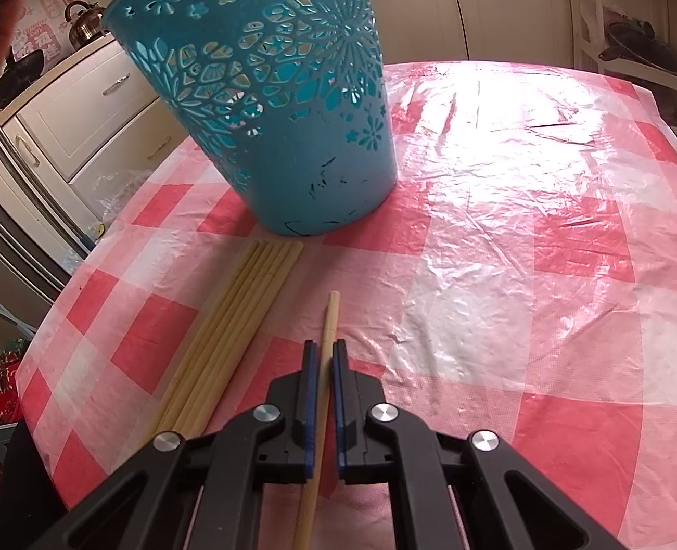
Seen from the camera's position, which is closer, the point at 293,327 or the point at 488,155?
the point at 293,327

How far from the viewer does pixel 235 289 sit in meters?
0.174

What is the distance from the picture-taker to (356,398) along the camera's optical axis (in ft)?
0.295

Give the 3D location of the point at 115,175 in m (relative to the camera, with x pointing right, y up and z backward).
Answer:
(-0.734, 0.329, -0.831)

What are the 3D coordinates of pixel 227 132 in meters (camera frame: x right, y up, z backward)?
(-0.048, 0.062, -0.124)

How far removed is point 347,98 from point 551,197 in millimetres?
121

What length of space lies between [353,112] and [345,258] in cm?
7.3

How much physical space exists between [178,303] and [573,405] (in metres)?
0.210

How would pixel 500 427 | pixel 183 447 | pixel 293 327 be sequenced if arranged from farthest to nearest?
1. pixel 293 327
2. pixel 500 427
3. pixel 183 447

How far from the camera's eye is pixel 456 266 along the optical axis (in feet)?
0.462

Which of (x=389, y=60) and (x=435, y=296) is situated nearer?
(x=435, y=296)

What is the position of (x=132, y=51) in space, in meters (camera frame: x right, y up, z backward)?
(-0.088, 0.097, -0.091)

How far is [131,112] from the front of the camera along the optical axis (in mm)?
921

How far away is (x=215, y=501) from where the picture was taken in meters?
0.048

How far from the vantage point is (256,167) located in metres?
0.141

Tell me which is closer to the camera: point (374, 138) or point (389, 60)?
point (374, 138)

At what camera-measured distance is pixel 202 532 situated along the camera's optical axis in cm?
4.0

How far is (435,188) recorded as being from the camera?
0.577 ft

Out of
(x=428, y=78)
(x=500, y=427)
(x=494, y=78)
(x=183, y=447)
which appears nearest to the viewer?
(x=183, y=447)

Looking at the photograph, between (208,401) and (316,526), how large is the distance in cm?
7.6

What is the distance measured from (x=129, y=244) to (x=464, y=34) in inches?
42.19

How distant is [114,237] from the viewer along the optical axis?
0.865 feet

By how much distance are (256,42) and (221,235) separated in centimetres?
14.1
